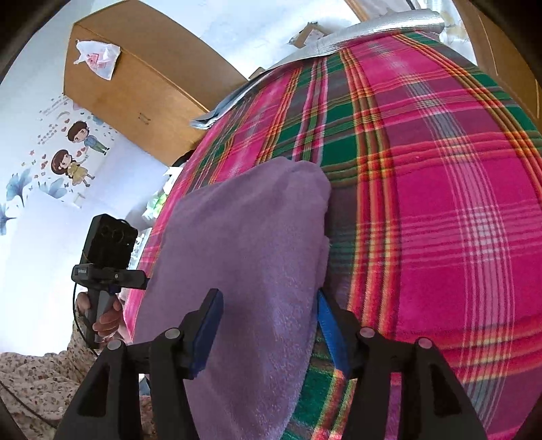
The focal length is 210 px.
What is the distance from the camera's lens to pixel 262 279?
0.397ft

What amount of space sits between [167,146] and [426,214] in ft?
5.461

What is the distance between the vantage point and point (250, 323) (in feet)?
0.370

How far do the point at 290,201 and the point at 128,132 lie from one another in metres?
1.782

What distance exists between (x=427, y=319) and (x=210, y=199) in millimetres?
196

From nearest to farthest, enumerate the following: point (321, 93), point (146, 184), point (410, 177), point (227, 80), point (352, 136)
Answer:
point (410, 177), point (352, 136), point (321, 93), point (227, 80), point (146, 184)

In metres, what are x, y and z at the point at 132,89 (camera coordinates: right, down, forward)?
(-0.844, -0.918, 0.837)

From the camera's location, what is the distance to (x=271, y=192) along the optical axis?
0.153 metres

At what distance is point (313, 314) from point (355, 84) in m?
0.293

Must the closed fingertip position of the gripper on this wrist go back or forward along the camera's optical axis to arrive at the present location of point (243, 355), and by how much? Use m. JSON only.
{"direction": "back", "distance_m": 0.024}

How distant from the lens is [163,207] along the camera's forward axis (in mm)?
552

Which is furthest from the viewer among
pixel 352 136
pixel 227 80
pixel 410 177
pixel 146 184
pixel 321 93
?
pixel 146 184

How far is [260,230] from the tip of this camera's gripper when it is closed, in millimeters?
44

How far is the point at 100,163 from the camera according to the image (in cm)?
117.6

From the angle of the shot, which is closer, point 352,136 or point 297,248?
point 297,248

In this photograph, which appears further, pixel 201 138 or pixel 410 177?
pixel 201 138

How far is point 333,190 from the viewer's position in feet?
0.520

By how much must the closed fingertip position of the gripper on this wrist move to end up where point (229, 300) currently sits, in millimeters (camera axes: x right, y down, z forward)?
(-27, 5, 1)

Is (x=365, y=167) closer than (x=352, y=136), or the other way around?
(x=365, y=167)

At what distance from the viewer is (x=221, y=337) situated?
0.393ft

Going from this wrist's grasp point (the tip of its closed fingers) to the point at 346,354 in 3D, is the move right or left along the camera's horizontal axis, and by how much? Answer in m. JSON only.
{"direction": "right", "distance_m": 0.029}

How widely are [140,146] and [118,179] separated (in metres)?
0.337

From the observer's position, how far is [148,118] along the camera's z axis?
107.5 cm

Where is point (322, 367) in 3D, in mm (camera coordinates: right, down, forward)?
(31, 75, 101)

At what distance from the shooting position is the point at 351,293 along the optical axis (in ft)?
0.370

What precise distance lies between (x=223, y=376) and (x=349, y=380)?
74 mm

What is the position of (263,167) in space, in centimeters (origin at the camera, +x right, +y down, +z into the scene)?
(-0.5, -6.5, 18.5)
